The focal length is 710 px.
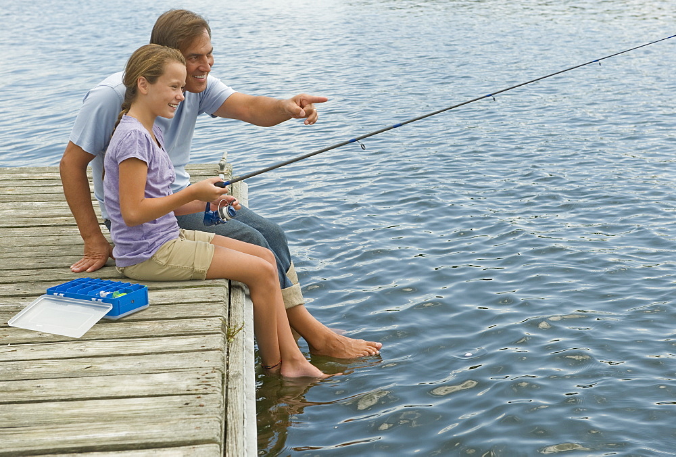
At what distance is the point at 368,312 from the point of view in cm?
454

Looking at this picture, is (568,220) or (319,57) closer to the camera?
(568,220)

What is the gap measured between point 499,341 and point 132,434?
247 cm

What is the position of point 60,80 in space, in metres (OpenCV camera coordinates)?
(-4.93, -2.63, 12.59)

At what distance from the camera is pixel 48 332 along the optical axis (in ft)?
9.27

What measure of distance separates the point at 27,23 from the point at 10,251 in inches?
738

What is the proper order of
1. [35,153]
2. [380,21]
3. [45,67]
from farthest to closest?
[380,21], [45,67], [35,153]

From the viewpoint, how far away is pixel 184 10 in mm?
3385

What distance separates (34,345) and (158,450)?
3.03ft

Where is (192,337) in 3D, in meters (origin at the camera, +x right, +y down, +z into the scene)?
(-0.57, 0.43, 2.79)

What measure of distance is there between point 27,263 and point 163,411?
5.48ft

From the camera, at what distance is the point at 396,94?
1055cm

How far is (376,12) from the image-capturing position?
2019 cm

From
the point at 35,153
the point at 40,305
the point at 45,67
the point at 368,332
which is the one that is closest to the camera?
the point at 40,305

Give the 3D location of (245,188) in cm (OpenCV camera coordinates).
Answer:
(-69, -30, 530)

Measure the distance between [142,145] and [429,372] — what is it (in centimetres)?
193

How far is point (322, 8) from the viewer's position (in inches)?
878

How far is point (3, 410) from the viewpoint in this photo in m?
2.29

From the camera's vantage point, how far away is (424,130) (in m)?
8.98

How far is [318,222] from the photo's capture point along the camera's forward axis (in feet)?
20.1

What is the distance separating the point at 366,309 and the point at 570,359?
1321 mm

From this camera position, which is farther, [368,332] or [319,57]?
[319,57]
